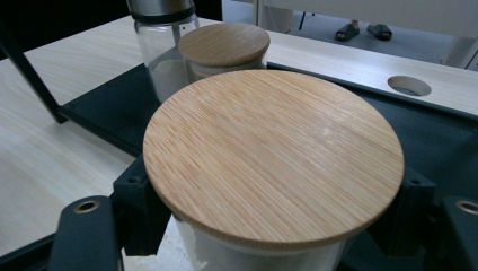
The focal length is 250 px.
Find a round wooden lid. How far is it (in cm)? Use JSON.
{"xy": [273, 153], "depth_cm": 7.1}
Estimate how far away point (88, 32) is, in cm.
51.5
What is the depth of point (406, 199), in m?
0.067
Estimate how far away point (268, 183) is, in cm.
6.3
